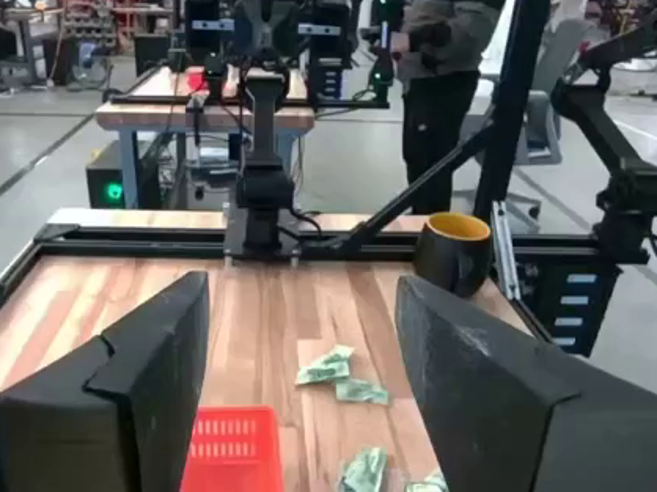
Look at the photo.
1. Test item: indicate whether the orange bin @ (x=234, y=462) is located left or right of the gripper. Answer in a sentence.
Compared with the jaws, the orange bin @ (x=234, y=462) is off to the left.
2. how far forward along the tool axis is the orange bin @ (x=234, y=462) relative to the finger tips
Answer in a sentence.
The forward distance from the fingertips along the gripper's pointing direction to the orange bin @ (x=234, y=462) is 0.257 m.
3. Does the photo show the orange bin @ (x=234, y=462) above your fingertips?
No.
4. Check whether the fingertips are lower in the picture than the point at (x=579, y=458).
No.
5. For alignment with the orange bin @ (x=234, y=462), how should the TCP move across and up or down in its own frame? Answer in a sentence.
The sideways and vertical offset from the gripper's axis to the orange bin @ (x=234, y=462) is 0.038 m left and 0.311 m down.
